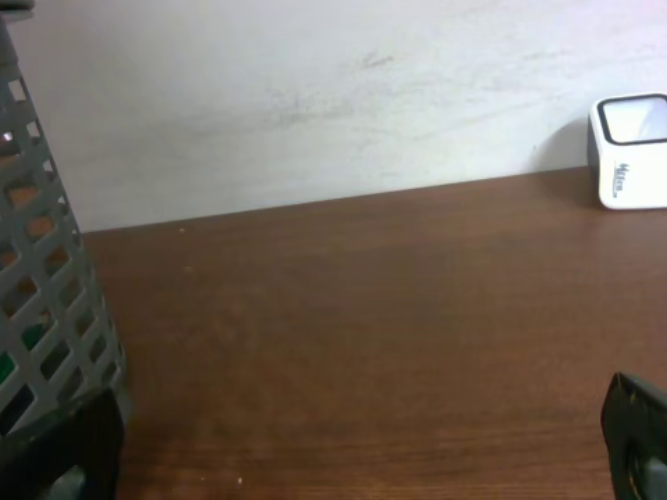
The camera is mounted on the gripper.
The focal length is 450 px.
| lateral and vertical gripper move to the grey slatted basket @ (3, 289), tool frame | Left by 0.172 metres and down by 0.043 metres. |
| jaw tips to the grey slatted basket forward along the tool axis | 0.119 metres. |
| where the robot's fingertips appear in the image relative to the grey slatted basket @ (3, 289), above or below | Below. |
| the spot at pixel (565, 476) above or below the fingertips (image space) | Below. |
